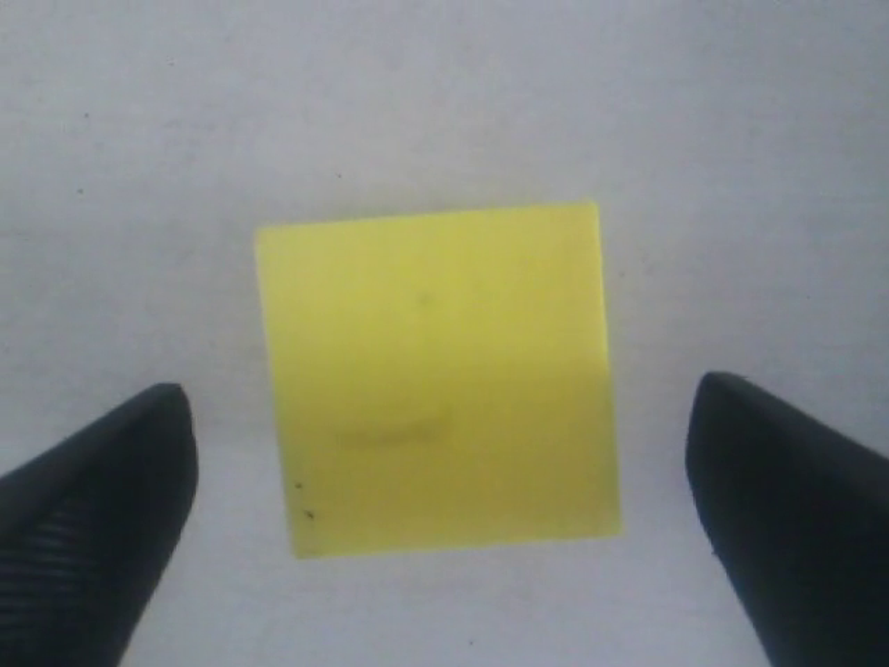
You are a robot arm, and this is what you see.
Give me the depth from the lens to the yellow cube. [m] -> 0.11 m
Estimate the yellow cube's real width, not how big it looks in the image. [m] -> 0.05 m
